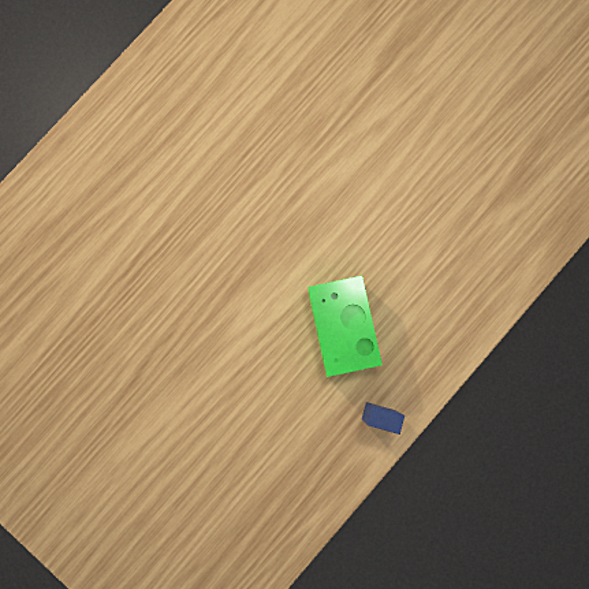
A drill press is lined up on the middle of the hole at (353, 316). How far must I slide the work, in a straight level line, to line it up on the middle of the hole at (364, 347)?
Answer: 0.04 meters
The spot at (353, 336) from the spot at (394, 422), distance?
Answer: 0.12 meters
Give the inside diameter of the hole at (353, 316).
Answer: 0.03 meters
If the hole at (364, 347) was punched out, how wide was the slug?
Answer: 0.02 meters
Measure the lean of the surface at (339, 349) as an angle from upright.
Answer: 90 deg
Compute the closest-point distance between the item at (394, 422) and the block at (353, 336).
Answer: 0.04 meters
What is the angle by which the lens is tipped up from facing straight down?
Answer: 7 deg
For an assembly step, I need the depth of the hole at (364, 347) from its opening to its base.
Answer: 0.01 meters
